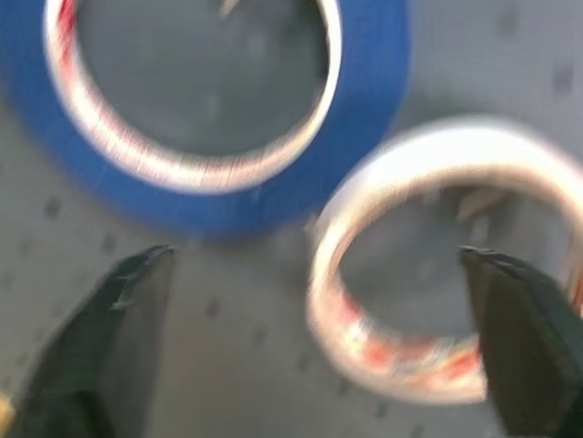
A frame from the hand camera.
camera distance the spot at (523, 206) minus the spot at (124, 415) = 7.0 cm
depth at the spot at (418, 59) = 13.7 cm
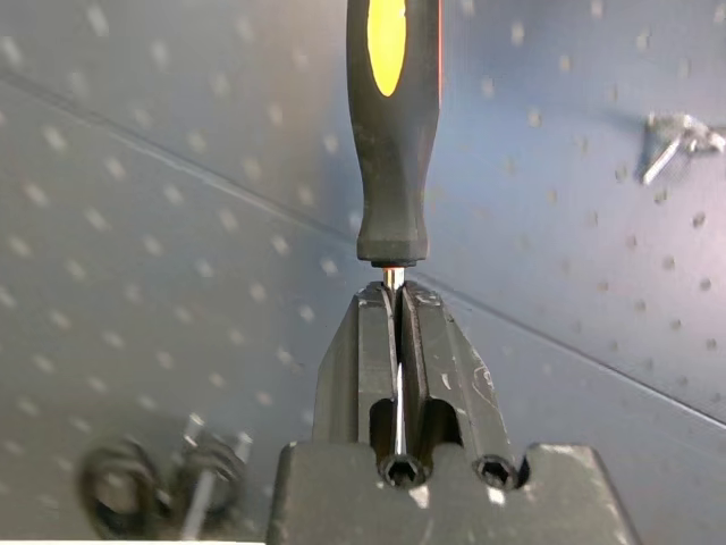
camera distance the spot at (646, 325) minus the spot at (61, 156) = 4.9 cm
depth at the spot at (331, 404) = 8.4 cm
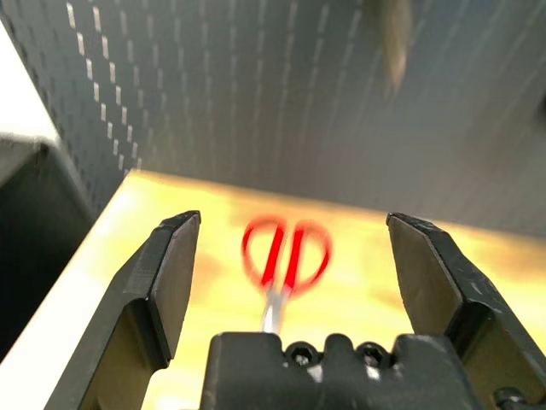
camera distance the spot at (21, 297) minus the spot at (114, 79) = 27.9 cm
depth at the spot at (310, 40) = 26.9 cm
